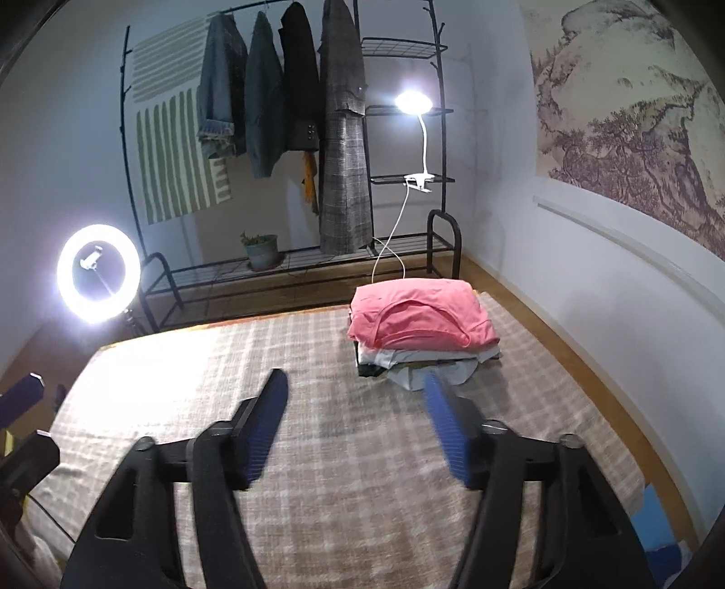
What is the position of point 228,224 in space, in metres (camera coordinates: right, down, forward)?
(-0.718, -0.422, 1.388)

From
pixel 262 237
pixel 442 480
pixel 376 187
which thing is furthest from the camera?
pixel 376 187

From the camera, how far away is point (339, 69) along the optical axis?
632 millimetres

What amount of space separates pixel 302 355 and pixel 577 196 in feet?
3.366

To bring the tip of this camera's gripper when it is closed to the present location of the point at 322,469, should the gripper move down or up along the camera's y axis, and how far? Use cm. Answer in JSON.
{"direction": "down", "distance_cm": 18.6}

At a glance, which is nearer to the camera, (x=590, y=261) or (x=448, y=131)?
(x=590, y=261)

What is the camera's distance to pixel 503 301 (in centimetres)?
122.1

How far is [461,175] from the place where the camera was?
4.724ft

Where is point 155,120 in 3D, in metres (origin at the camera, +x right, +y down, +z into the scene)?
(-0.821, -0.728, 0.722)

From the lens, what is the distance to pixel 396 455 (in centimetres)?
32.7

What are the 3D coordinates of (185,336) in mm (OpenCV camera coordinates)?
(-420, 89, 582)

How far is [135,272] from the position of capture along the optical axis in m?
0.568

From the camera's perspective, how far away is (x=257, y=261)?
1110mm

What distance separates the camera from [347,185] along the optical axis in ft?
2.743

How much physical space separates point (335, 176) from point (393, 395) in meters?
0.687

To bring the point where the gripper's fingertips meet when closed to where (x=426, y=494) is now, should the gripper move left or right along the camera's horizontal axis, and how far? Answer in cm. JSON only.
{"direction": "right", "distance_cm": 8.3}

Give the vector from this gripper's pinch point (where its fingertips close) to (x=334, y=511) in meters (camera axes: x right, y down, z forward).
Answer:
(-0.029, 0.216, 0.131)

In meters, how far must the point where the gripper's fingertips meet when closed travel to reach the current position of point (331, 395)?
0.324

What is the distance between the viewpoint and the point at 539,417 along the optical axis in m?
0.341

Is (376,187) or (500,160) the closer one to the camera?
(500,160)

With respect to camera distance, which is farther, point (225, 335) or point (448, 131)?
point (448, 131)

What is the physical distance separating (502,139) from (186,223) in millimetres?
1742

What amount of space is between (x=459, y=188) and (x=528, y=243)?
597mm

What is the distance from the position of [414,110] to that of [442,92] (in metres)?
0.343

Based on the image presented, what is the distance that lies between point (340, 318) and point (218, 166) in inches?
32.07

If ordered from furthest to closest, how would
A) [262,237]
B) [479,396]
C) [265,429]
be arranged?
1. [262,237]
2. [479,396]
3. [265,429]

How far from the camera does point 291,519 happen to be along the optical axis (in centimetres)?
24.8
